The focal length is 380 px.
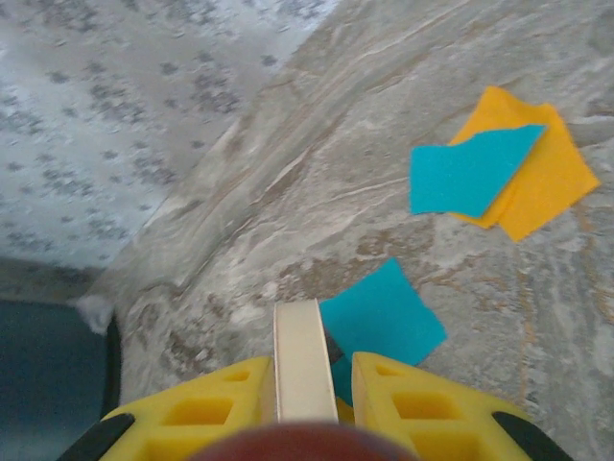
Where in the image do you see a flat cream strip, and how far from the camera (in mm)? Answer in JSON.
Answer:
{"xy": [301, 351], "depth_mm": 101}

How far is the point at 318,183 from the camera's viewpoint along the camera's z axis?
0.268m

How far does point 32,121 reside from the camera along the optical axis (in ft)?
1.081

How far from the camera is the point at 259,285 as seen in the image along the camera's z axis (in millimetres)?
284

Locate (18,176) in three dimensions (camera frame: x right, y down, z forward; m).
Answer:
(-0.290, -0.055, 0.371)

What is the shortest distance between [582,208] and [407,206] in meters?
0.083

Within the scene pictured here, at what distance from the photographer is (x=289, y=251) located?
271mm

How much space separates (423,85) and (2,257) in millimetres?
517

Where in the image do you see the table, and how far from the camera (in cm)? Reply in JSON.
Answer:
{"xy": [277, 193], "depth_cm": 29.8}

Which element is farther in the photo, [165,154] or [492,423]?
[165,154]

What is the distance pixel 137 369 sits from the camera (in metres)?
0.383

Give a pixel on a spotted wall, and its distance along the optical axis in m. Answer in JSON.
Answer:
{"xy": [97, 106], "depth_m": 0.332}

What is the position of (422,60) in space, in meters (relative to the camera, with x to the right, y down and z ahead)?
(0.071, -0.107, 0.232)

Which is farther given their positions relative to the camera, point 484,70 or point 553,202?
point 484,70

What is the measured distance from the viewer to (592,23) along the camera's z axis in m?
0.170

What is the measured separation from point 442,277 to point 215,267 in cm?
20.9

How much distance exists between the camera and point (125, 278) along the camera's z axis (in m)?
0.468

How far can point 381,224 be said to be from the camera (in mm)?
222

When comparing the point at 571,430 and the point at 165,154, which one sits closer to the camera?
the point at 571,430

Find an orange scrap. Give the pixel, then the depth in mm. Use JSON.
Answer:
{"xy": [548, 181], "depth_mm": 164}

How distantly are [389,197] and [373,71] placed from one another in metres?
0.098
